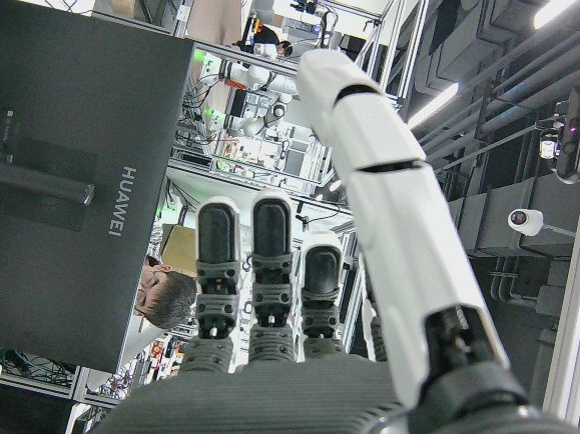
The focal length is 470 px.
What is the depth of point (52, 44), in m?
0.694
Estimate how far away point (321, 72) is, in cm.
14.5
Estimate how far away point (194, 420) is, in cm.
9.7
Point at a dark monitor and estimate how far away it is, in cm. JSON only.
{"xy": [79, 92], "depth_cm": 69.4}
